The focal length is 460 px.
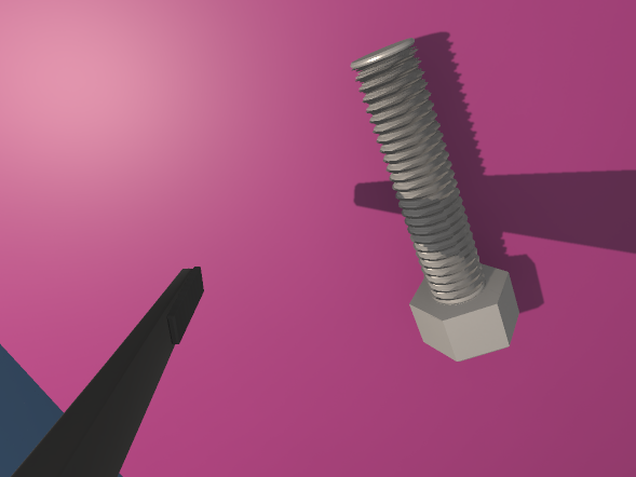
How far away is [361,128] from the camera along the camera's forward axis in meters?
0.156

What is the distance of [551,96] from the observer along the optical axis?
150 mm

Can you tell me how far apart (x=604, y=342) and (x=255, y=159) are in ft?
0.521

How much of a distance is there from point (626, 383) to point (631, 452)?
0.043 m

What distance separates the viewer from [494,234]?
0.170 metres

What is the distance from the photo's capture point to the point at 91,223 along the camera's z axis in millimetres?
174

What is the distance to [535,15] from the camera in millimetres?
141

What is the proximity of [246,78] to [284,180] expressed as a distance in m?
0.036

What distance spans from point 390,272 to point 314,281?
3.0 centimetres

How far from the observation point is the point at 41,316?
191mm

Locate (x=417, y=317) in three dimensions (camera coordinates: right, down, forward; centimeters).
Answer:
(3.6, 2.9, 16.5)

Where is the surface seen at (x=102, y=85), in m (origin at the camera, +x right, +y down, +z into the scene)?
(-0.071, -0.050, 0.154)

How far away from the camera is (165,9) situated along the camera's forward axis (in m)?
0.144

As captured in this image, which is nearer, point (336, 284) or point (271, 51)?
point (271, 51)

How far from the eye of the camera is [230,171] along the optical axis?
0.537ft

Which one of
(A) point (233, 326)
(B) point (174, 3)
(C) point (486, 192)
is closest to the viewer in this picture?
(B) point (174, 3)

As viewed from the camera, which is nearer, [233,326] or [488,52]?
[488,52]
